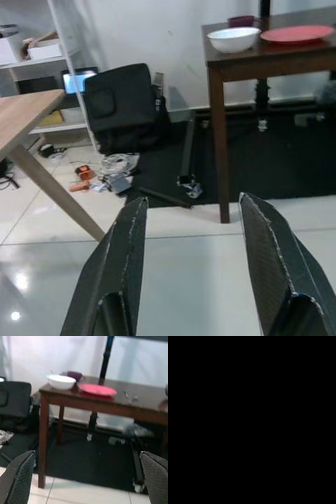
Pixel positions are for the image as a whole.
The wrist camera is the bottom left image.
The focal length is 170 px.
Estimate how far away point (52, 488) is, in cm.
112.1
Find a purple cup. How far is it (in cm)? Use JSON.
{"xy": [75, 376], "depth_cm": 96.6}
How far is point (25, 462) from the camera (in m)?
0.094
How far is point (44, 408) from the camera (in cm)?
84.7
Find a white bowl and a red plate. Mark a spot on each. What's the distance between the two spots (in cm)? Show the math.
White bowl: at (60, 381), depth ≈ 83.7 cm
Red plate: at (96, 389), depth ≈ 93.4 cm
Gap across the image ≈ 19.5 cm
Depth gap = 93.4 - 83.7 = 9.7 cm
Distance = √(gap across the image² + depth gap²) = √(19.5² + 9.7²) = 21.8 cm
